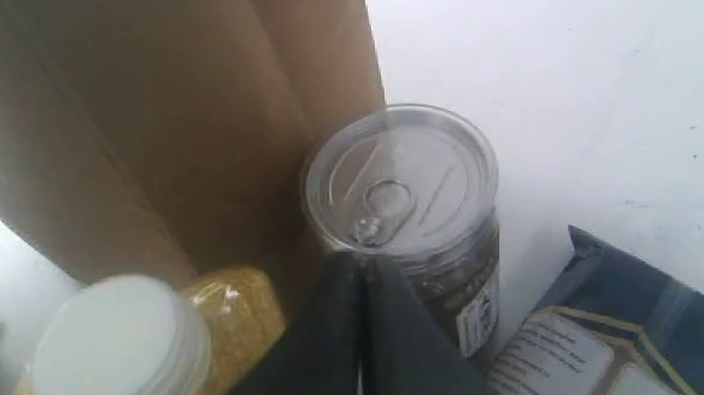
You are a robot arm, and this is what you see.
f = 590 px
How far forward is the can at [400, 192], measured from the fingertips along where the gripper points? -> 0.099 metres from the fingertips.
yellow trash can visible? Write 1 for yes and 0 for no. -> 0
